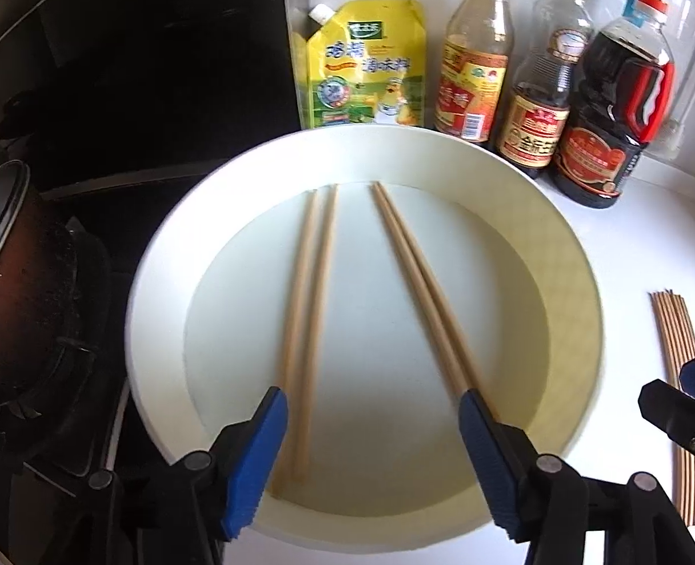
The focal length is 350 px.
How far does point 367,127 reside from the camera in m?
0.269

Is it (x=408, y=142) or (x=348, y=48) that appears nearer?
(x=408, y=142)

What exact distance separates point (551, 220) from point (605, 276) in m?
0.126

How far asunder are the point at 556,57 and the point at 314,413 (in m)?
0.356

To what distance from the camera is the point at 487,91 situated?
280mm

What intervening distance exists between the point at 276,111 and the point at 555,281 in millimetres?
299

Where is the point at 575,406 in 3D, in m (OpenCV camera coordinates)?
(0.119, 0.064, 0.147)

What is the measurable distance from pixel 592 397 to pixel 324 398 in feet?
0.500

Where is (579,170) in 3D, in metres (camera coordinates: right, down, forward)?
(0.247, -0.126, 0.303)

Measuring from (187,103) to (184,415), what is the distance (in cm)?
30.8

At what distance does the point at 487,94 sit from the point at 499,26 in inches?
2.87

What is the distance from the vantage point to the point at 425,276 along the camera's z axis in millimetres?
249

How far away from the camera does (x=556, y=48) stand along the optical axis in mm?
221

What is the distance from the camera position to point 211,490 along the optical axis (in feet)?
0.218

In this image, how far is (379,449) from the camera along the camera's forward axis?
0.184 meters

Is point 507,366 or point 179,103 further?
point 179,103

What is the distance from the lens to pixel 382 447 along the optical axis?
18.5 cm

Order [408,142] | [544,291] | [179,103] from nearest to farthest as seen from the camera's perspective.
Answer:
[544,291] → [408,142] → [179,103]

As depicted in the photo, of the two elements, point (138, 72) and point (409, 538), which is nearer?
point (409, 538)

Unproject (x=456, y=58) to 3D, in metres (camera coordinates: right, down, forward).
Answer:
(0.096, -0.210, 0.265)

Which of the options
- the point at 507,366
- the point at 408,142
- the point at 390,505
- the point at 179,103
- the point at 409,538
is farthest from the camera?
the point at 179,103

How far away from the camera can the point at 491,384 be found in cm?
20.3

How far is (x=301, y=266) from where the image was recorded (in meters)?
0.257
